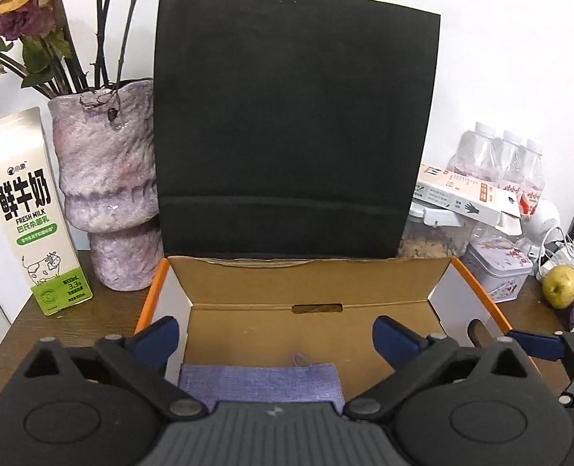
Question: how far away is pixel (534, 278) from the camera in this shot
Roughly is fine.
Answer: approximately 41 cm

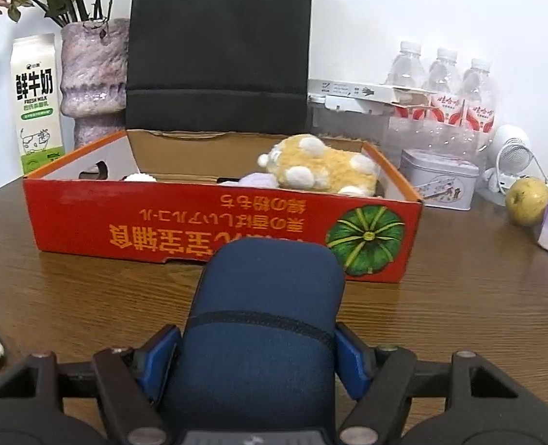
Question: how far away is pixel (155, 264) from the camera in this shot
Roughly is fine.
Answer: approximately 28 cm

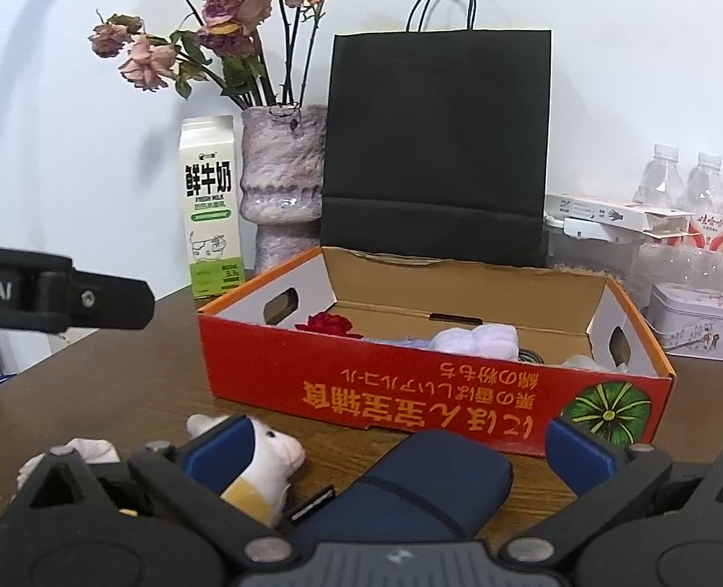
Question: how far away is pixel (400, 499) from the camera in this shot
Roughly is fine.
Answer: approximately 19 cm

